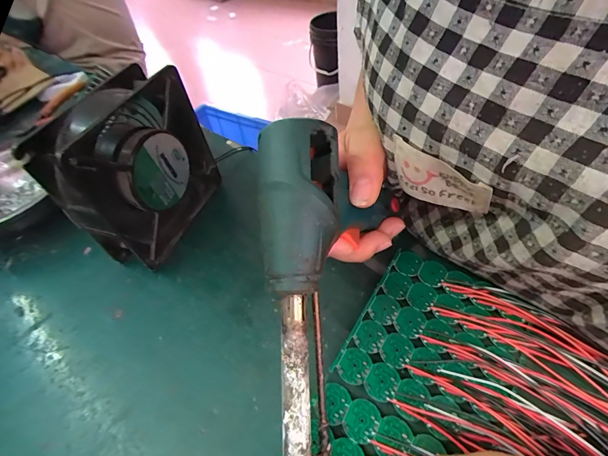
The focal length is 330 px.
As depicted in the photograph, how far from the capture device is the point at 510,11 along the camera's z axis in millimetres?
132

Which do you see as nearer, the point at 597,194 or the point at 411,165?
the point at 597,194

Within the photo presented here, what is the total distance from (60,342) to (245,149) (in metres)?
0.24

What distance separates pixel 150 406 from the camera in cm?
20.7

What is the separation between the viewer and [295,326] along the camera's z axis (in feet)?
0.50

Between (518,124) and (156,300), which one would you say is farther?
(156,300)

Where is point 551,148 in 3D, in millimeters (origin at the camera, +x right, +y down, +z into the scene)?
(94, -30, 123)

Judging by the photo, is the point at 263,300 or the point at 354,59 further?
the point at 354,59

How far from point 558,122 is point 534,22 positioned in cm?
4.0

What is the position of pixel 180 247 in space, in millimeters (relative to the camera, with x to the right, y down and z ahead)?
(-108, 17, 293)

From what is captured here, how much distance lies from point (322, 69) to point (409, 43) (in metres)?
1.99

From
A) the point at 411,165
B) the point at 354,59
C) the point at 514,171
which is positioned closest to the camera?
the point at 514,171

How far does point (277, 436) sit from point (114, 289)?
6.97 inches

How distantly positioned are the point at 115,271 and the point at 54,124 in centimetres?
12.3

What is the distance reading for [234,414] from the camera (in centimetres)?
19.8

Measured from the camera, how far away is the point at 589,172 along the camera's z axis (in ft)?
0.37

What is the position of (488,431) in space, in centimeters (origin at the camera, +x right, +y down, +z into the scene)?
(9.6, 10.5, 16.8)

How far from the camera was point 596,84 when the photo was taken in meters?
0.11

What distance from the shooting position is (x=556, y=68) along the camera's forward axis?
4.69 inches

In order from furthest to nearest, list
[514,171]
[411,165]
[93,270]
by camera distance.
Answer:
1. [93,270]
2. [411,165]
3. [514,171]

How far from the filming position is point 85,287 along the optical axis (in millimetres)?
283

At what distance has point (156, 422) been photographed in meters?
0.20

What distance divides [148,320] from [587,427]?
276 mm
